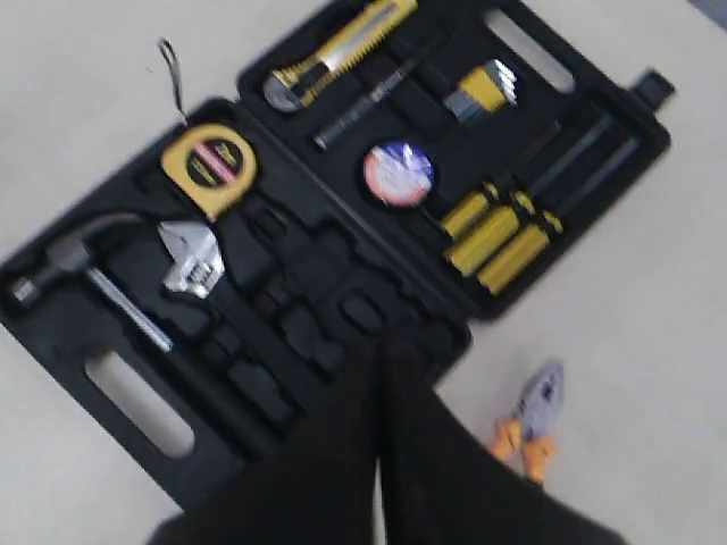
Which has the lower depth value, the point at (567, 285) or the point at (92, 324)? -> The point at (92, 324)
Going by depth from the camera, is the point at (362, 476) the nearer one relative to the point at (397, 42)? (yes/no) -> Yes
Work out how far the plain cream table at (636, 340) is from the camera's viewpoint. [centimeters] A rough figure will do. -> 43 centimetres
